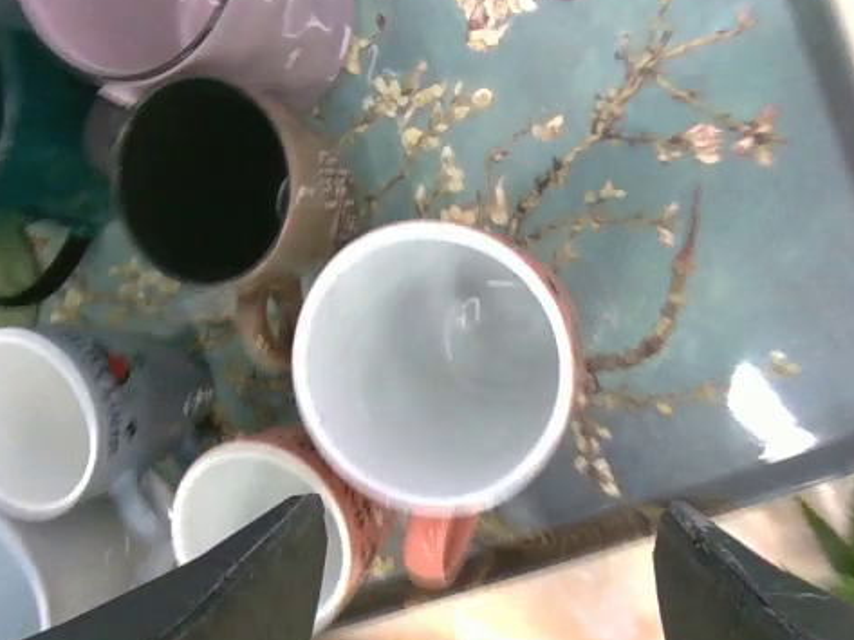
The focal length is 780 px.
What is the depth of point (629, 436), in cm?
31.2
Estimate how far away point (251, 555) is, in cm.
11.1
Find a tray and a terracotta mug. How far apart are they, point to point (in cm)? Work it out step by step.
Tray: pixel (631, 123), depth ~ 29.0 cm
Terracotta mug: pixel (232, 185), depth ~ 26.7 cm
Offset in the image plane ~ 14.5 cm
Depth offset = 29.0 - 26.7 = 2.3 cm
Total distance = sqrt(offset in the image plane**2 + depth offset**2) = sqrt(14.5**2 + 2.3**2) = 14.7 cm
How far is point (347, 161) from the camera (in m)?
0.322
